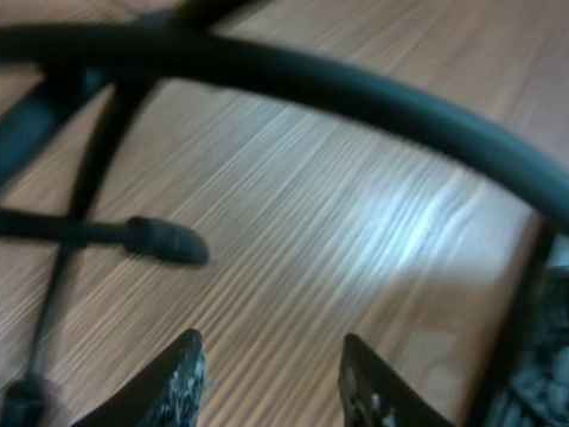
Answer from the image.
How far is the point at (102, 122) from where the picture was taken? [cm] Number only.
20.5
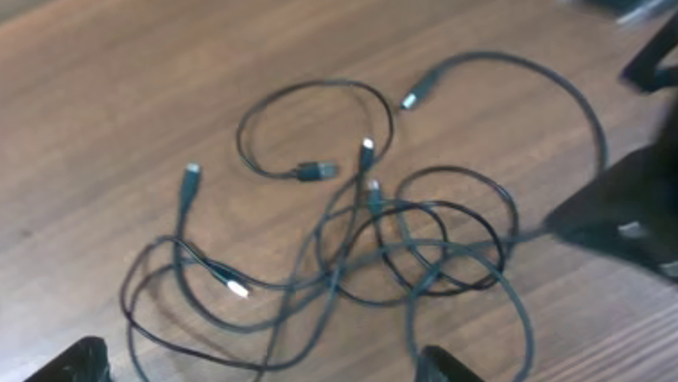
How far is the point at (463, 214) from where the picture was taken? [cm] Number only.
45.4
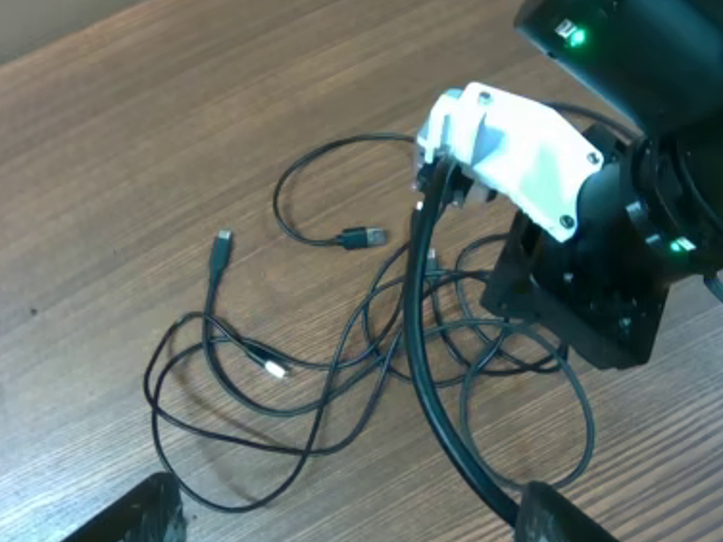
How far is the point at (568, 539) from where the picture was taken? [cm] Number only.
7.3
